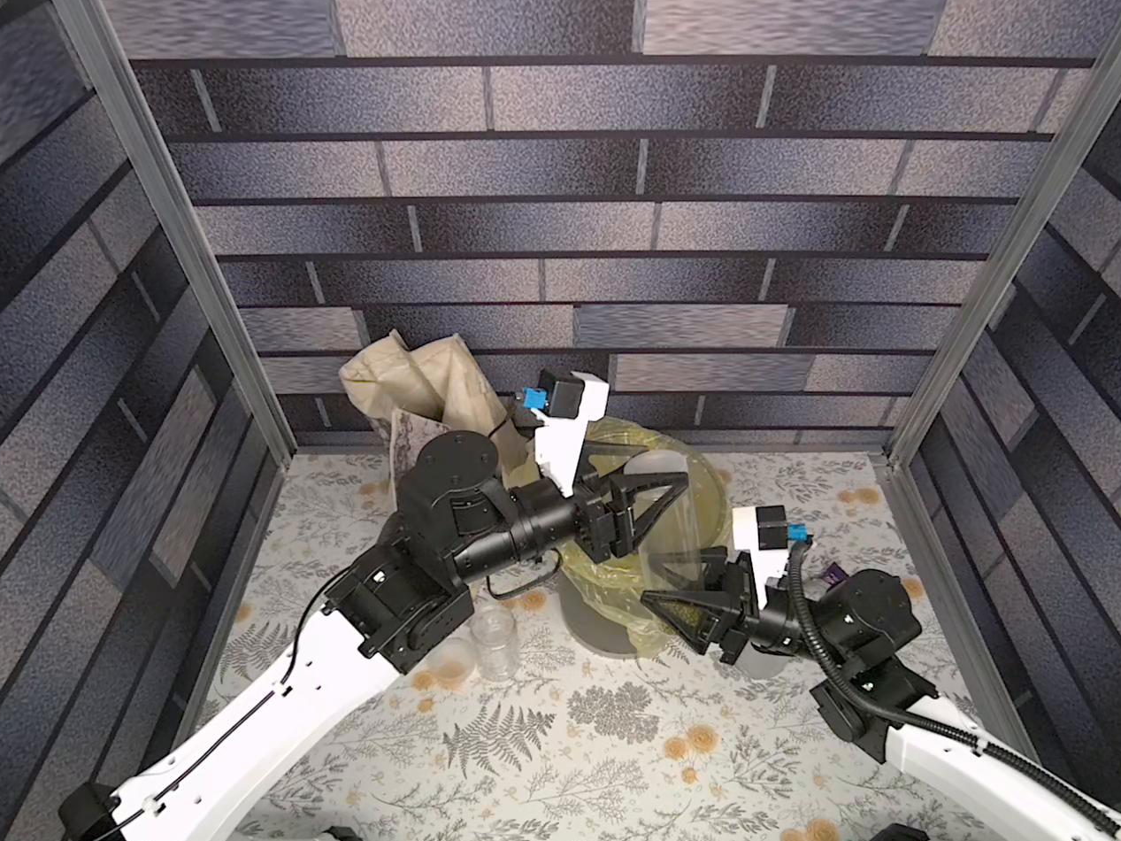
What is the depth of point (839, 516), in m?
1.14
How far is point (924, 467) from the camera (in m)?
1.22
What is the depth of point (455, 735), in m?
0.89
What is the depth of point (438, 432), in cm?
88.9
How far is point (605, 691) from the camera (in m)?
0.93
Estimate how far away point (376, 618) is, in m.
0.45
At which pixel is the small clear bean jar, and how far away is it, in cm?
(499, 655), 93.9 cm
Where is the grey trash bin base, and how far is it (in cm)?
(613, 633), 72.5 cm
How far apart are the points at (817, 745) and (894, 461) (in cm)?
63.9
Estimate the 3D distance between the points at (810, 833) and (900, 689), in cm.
34.2
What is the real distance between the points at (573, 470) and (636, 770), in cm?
53.5
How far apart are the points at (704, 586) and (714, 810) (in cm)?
37.5
